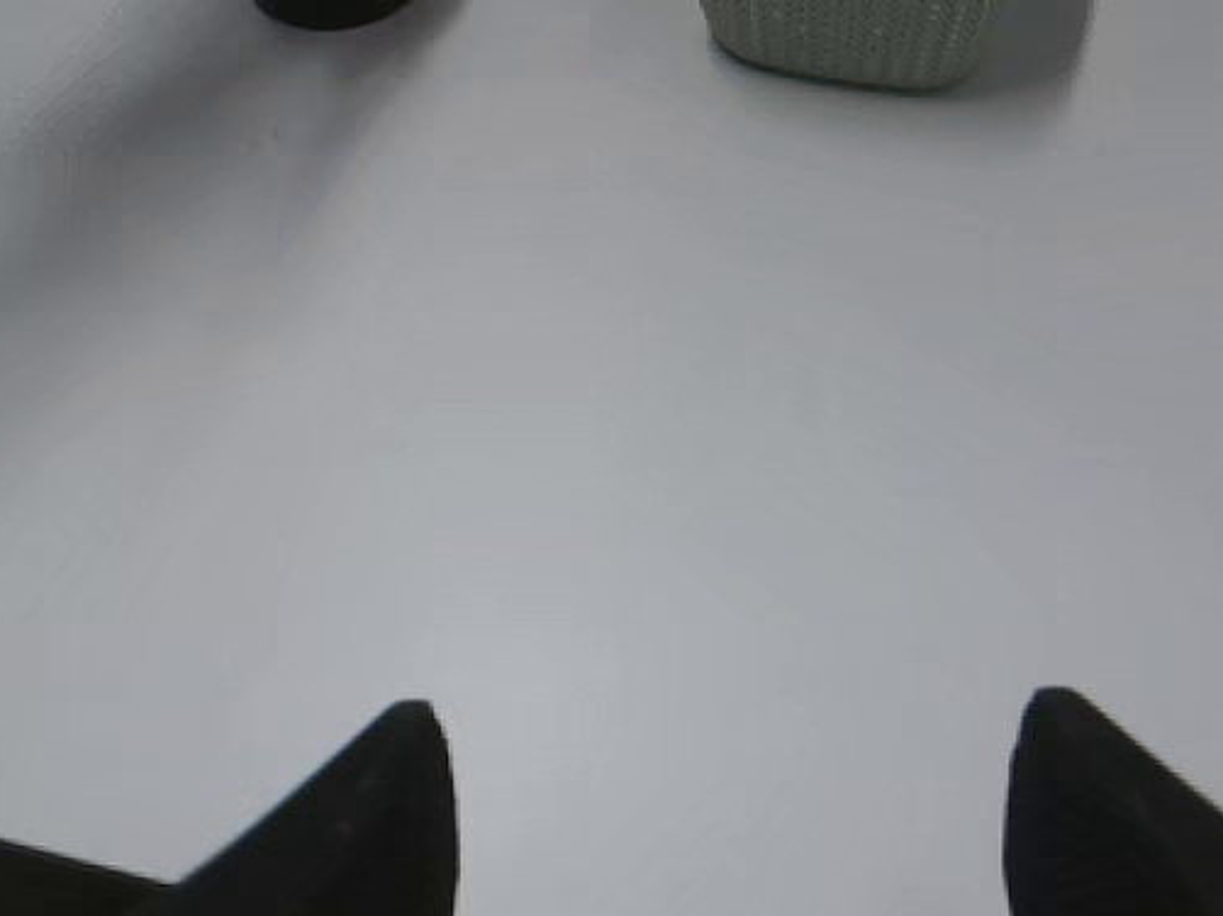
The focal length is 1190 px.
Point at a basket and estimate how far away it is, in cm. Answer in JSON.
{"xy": [868, 42], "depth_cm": 47.5}
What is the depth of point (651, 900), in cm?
33.3
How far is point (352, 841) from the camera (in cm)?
9.2
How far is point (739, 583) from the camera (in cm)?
38.3
